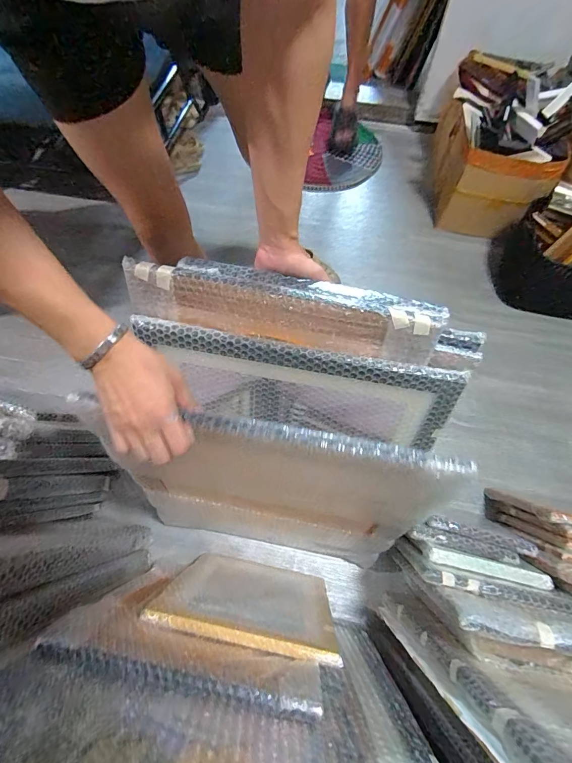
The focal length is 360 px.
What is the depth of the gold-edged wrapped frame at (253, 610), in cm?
62.7
